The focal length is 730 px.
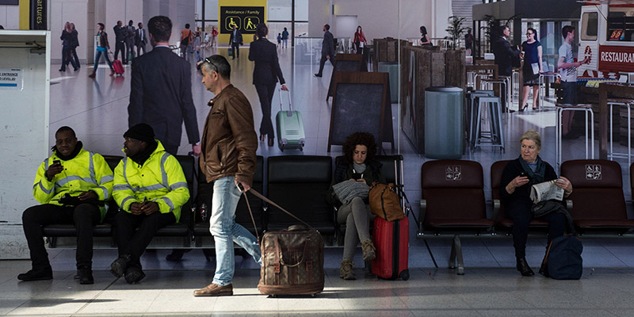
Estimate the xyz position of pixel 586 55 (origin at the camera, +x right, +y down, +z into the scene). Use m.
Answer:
(2.43, -0.92, 6.61)

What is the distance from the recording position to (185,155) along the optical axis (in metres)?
6.03

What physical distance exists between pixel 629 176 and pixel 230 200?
3.70 meters

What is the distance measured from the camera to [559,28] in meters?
6.51

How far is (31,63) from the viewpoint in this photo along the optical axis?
20.3 feet

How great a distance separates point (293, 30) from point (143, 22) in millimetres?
1291

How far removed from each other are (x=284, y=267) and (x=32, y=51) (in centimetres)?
304

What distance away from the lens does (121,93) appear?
6262mm

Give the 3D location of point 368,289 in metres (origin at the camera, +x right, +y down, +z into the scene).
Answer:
(0.36, 0.91, 5.08)

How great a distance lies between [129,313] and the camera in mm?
4387

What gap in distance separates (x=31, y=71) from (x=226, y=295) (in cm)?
279

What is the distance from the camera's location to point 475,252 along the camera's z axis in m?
6.18

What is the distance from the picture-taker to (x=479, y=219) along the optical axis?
569 centimetres

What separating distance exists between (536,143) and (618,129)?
1.22 m

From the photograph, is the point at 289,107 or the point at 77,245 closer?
the point at 77,245

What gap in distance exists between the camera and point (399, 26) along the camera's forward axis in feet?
20.6

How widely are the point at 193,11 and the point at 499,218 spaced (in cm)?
316

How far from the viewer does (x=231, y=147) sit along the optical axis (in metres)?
4.63

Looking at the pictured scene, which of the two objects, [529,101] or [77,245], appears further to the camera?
[529,101]

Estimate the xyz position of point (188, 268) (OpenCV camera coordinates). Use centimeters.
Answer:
(-104, 89, 595)

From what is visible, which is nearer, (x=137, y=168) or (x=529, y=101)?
(x=137, y=168)
